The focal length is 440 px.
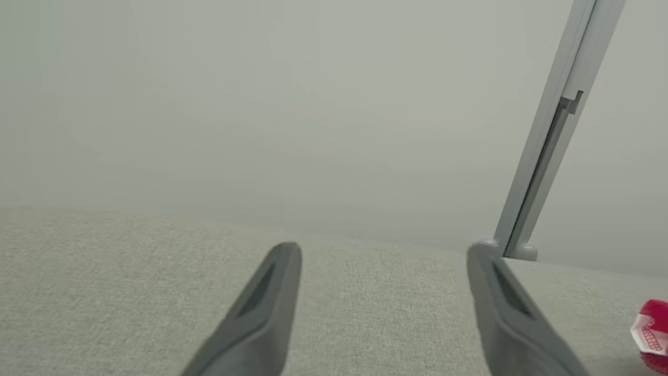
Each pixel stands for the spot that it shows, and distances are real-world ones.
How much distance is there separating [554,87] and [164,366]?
614 millimetres

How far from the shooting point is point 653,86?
0.605m

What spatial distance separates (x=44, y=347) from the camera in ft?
0.870

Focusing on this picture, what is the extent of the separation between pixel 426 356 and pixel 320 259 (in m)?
0.142

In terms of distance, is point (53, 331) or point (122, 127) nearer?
point (53, 331)

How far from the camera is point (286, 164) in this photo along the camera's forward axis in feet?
2.351

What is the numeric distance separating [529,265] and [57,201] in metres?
0.746

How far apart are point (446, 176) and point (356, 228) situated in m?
0.175

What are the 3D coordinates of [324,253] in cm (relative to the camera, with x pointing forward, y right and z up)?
(40.2, -0.8, -6.0)

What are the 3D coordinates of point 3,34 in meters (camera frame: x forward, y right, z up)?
(0.687, -0.461, 0.213)

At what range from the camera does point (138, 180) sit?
0.756 meters

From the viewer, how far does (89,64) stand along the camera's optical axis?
0.690 m

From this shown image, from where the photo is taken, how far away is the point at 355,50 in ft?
2.099

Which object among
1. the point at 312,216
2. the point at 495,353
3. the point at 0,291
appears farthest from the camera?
the point at 312,216

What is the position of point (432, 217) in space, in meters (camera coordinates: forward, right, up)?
(0.726, 0.166, -0.049)

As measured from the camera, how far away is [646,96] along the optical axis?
0.611m

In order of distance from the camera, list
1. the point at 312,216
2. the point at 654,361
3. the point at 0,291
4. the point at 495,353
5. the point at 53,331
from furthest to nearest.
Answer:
the point at 312,216 → the point at 0,291 → the point at 53,331 → the point at 654,361 → the point at 495,353

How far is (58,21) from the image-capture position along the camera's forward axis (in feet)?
2.203

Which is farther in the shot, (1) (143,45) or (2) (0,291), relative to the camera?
(1) (143,45)

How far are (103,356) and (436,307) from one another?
0.222 m

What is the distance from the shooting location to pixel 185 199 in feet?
2.493

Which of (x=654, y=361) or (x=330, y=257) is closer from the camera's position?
(x=654, y=361)

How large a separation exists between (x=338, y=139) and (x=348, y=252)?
31.6 centimetres
